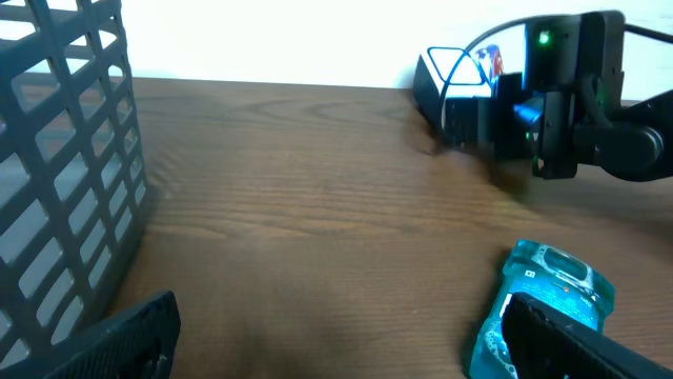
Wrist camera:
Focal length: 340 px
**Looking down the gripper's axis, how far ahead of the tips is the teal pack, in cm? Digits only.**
12.9

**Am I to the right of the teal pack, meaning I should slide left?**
no

